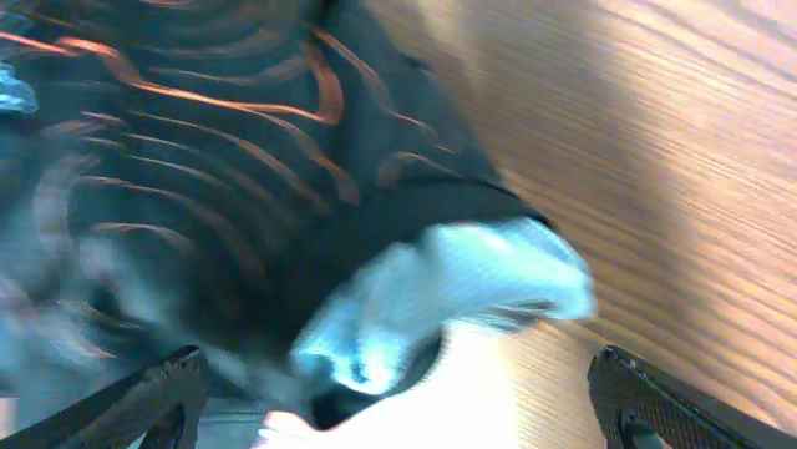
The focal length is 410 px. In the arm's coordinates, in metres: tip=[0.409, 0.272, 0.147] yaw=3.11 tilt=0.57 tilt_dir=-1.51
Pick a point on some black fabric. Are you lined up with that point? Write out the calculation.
Black fabric: pixel (328, 168)
Spot straight below the gripper: (414, 307)
Gap right in the picture: about -0.052 m
Gap up in the picture: about 0.082 m
Picture right, in the arm's axes = (cos(yaw), sin(yaw)) = (cos(3.11), sin(3.11)) = (-1.000, 0.032)
Picture up, in the arm's axes = (-sin(yaw), cos(yaw)) = (-0.032, -1.000)
Move = gap right * picture right + gap up * picture up = -0.052 * (-1.000, 0.032) + 0.082 * (-0.032, -1.000) = (0.049, -0.084) m
New position = tip + move = (0.409, 0.272) + (0.049, -0.084) = (0.458, 0.188) m
Distance to move = sqrt(0.049^2 + (-0.084)^2) = 0.097 m
Lined up (within 0.02 m)? 0.097 >= 0.02, so no
